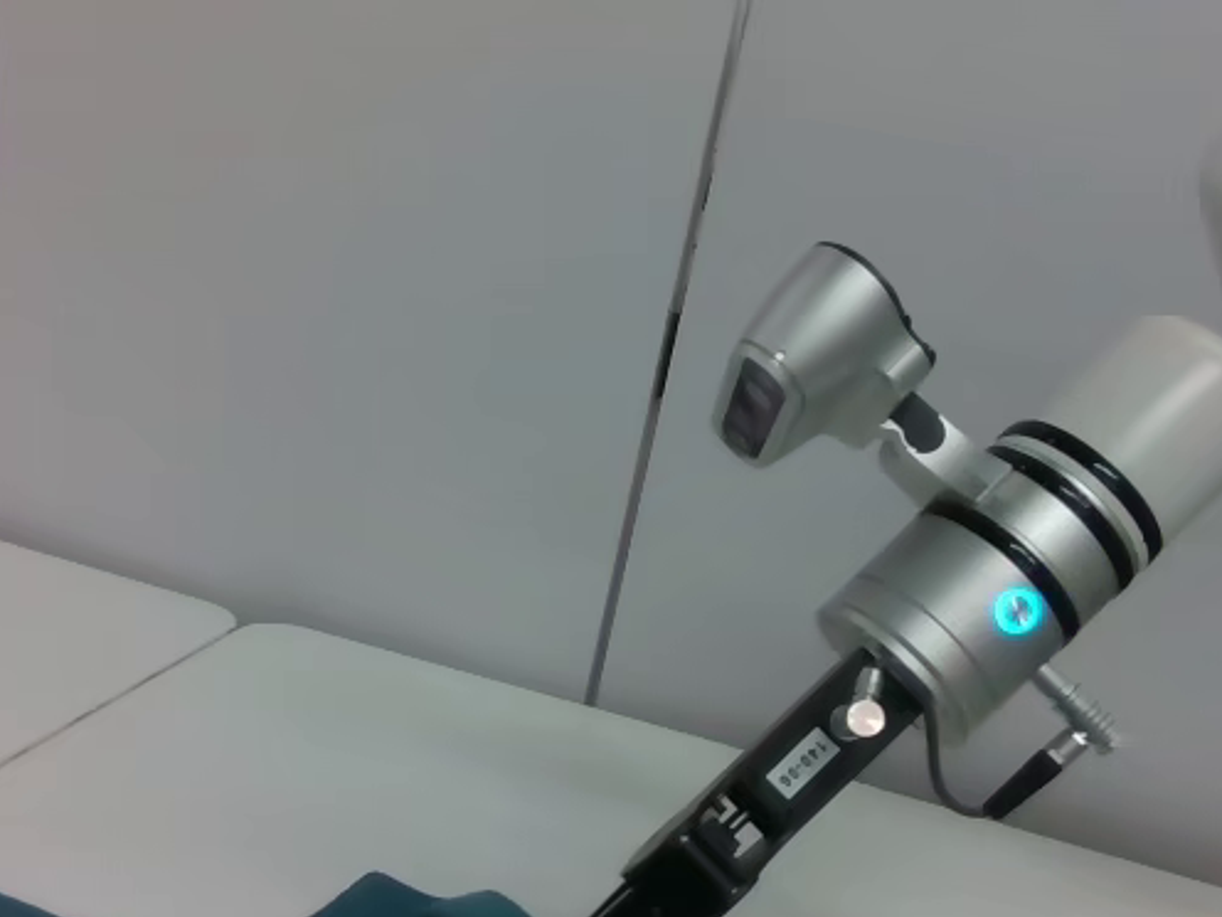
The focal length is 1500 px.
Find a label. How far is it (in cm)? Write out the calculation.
Location: (799, 765)
Edges: (777, 790), (829, 737)
Size in pixels = sqrt((829 - 777)^2 + (790 - 737)^2) = 74 px
True size: about 2.1 cm
Depth = focal length * true size / size in pixels = 1500 * 2.1 / 74 = 42.6 cm
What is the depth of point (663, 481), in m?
0.757
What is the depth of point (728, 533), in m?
0.756
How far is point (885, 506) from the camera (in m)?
0.731
